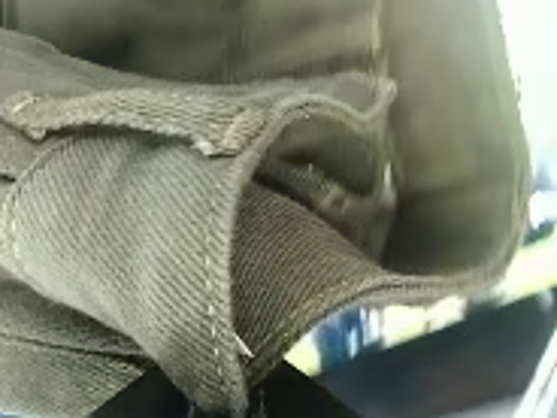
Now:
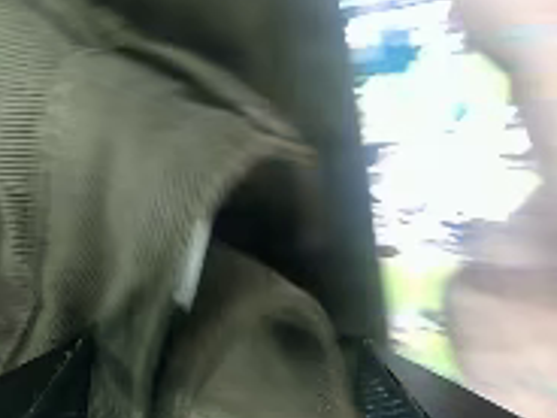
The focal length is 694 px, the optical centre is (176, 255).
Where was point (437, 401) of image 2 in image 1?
on the gripper
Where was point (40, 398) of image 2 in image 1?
on the gripper
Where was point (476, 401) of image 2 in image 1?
on the gripper
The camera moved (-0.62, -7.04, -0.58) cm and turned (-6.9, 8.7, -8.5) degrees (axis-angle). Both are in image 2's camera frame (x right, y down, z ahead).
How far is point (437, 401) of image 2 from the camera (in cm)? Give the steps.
In image 1: it moves with the camera, so can't triangulate
Depth: about 12.7 cm
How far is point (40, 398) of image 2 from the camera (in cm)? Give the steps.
In image 1: it moves with the camera, so can't triangulate
Depth: about 13.0 cm
